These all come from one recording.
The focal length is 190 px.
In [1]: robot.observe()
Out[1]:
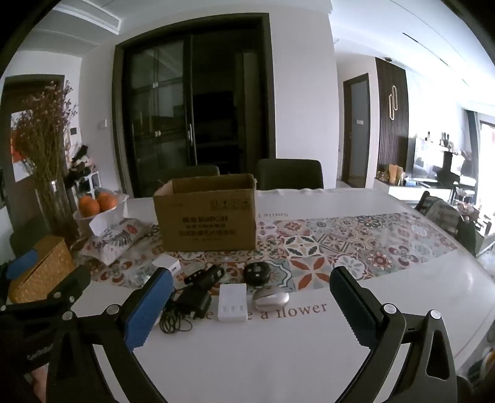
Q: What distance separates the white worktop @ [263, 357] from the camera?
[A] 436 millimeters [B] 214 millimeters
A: B
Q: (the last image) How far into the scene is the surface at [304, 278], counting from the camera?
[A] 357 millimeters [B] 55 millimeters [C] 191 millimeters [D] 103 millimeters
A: A
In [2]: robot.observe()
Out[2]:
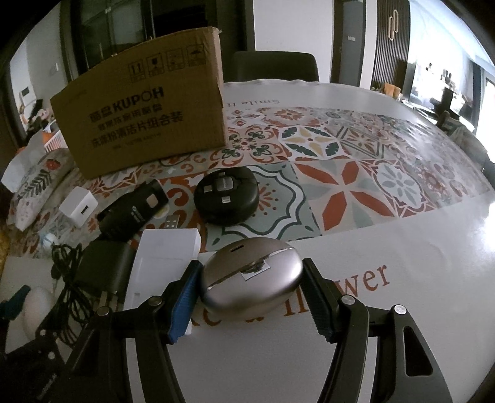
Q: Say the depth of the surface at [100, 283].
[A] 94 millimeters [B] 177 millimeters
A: A
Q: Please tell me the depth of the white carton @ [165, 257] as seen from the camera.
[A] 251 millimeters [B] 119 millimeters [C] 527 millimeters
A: B
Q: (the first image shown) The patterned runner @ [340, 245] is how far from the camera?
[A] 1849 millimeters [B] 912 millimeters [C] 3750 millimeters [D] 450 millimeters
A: D
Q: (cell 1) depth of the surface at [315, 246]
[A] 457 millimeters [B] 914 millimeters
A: A
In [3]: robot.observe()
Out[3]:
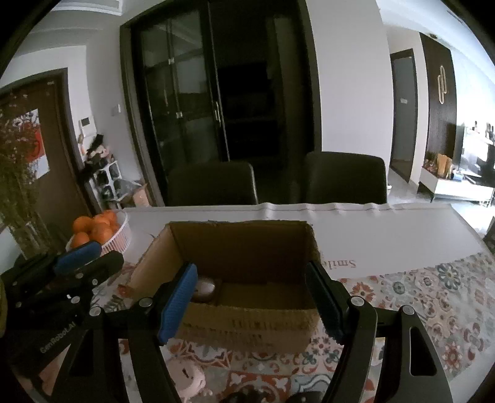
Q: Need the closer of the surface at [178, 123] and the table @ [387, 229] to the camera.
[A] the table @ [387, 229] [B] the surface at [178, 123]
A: A
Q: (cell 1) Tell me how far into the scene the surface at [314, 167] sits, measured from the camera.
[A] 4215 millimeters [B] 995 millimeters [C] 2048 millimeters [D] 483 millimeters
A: B
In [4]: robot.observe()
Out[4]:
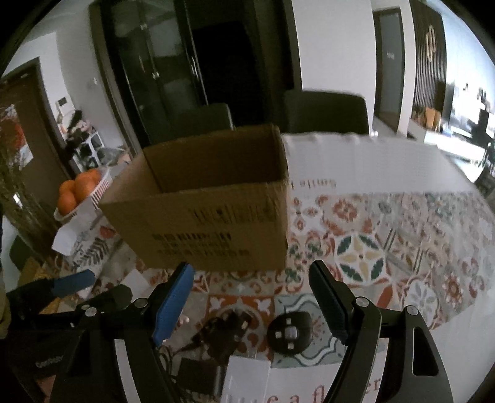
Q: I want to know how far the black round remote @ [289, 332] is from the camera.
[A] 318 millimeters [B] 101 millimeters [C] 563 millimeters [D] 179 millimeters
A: D
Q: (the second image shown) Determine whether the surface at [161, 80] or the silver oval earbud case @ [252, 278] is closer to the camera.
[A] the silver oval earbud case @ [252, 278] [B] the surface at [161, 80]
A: A
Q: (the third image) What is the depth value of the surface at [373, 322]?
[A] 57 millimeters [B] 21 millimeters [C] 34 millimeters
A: A
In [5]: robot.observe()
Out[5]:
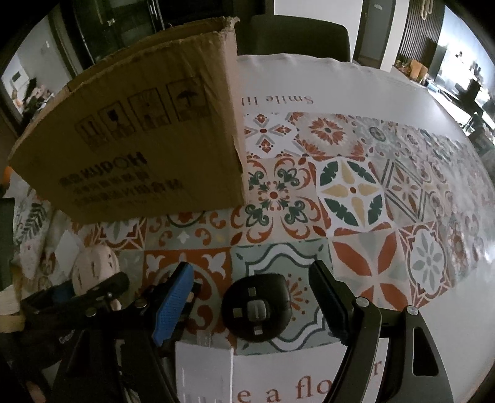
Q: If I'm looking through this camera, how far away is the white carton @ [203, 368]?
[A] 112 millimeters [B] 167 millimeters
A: A
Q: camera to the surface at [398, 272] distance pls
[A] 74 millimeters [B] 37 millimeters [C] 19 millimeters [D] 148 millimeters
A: D
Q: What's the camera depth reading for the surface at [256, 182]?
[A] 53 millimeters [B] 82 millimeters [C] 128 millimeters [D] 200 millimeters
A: D
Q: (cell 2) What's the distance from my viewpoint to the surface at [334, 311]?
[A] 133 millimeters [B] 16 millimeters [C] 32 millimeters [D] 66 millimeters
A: D
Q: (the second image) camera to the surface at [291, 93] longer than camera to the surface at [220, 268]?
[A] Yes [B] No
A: A
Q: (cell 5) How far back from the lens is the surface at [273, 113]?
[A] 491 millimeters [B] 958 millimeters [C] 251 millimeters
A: C
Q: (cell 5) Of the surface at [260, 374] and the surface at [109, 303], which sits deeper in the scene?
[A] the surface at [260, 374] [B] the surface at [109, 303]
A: A
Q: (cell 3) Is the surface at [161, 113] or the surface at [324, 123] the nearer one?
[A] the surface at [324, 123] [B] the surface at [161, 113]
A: A
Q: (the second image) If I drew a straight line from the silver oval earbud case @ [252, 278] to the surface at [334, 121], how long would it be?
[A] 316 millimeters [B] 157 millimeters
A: A
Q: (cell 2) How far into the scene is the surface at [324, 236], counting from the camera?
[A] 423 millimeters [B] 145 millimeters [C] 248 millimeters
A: B
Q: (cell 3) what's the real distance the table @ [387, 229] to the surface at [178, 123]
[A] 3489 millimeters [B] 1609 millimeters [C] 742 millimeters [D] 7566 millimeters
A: B
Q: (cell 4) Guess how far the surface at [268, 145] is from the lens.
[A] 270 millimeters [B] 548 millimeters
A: A
